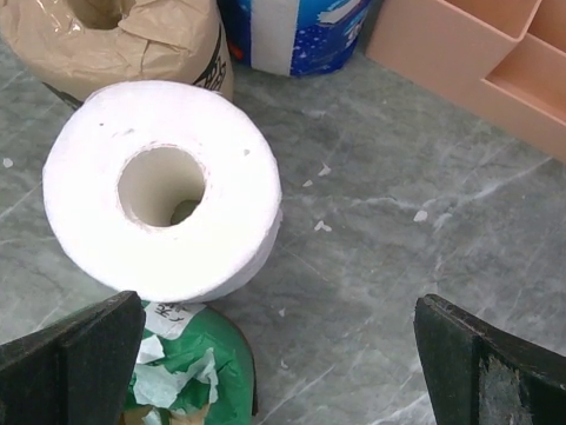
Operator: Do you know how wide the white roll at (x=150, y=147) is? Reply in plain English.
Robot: Around 10.8 cm, I'd say.
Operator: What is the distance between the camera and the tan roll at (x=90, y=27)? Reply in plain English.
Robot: I'd estimate 23.0 cm.
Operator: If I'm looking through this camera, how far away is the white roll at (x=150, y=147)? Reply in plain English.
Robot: About 21.7 cm from the camera.
